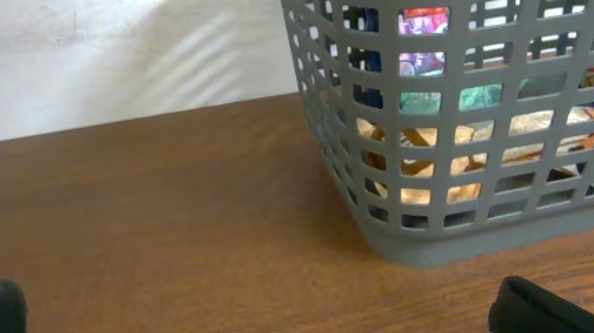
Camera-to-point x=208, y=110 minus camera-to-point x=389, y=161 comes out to 33.1 centimeters.
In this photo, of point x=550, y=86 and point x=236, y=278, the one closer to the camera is point x=550, y=86.
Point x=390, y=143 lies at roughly 26.5 centimeters from the camera.
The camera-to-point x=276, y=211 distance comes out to 40.7 centimeters.
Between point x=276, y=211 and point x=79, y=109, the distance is 34.9 centimeters.
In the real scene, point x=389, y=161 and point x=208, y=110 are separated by 38.3 centimeters, point to point.
